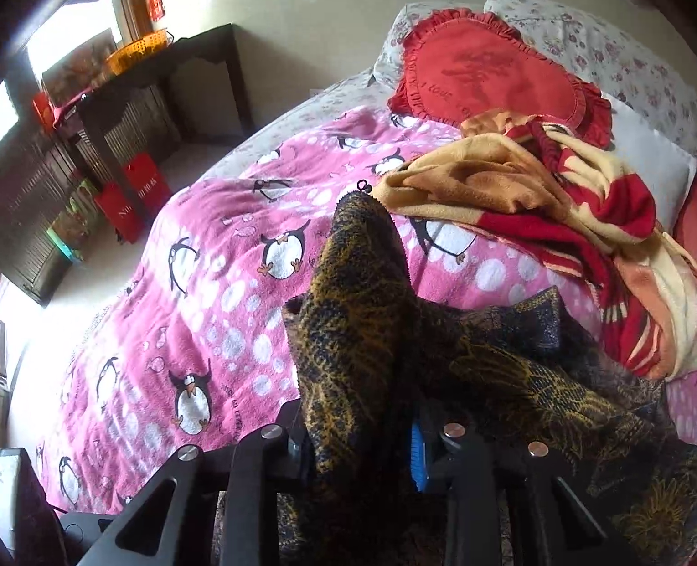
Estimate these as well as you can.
Q1. Can you see the garment?
A1. Yes

Q2. At which pixel can you see the penguin blanket, and how far away, in m?
A2. 193,302, 0.207 m

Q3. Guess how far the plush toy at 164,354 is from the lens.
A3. This photo doesn't show any plush toy.

